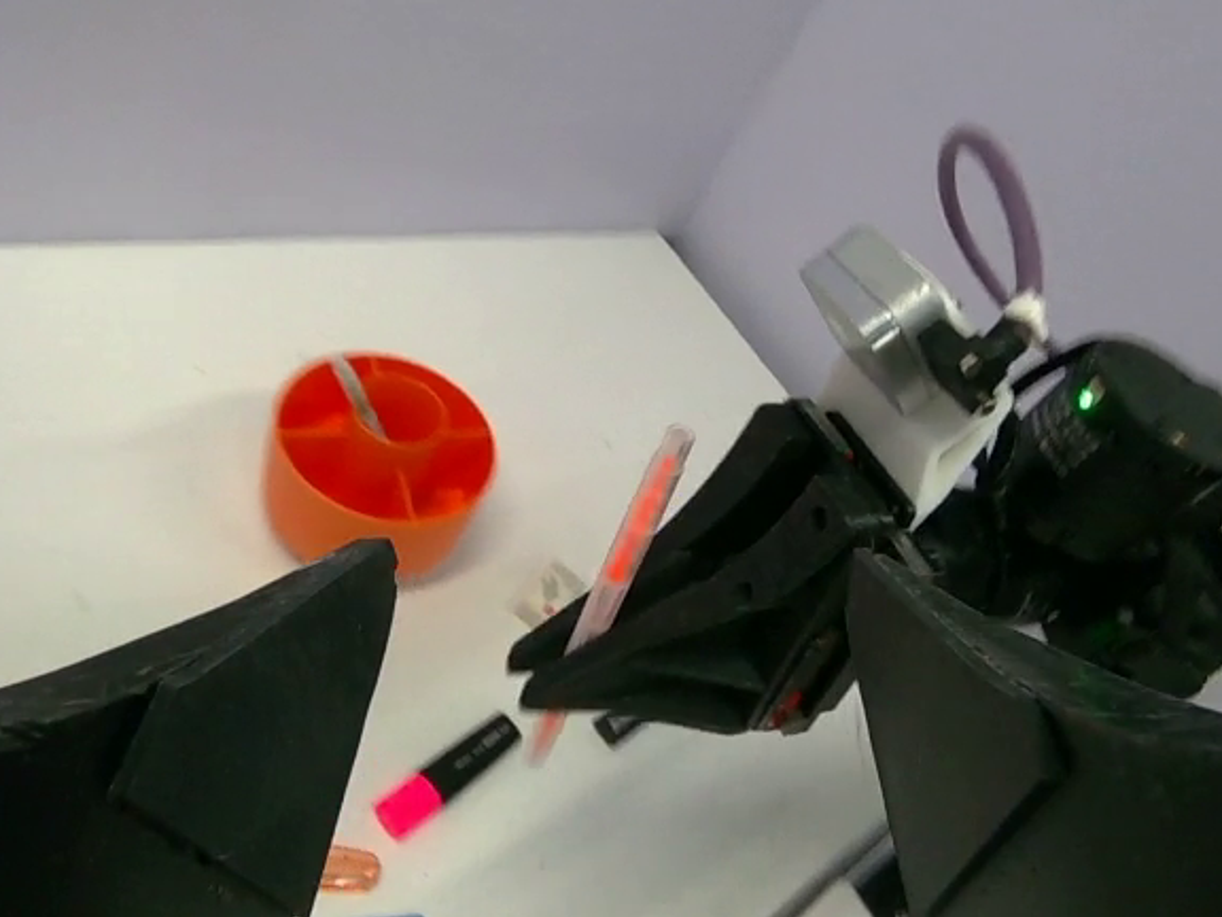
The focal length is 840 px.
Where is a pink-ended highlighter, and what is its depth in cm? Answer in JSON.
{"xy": [452, 769], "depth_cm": 52.1}
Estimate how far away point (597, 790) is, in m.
0.57
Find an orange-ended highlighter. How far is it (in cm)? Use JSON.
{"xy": [652, 499], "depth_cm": 26.7}
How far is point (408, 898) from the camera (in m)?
0.48
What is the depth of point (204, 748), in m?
0.09
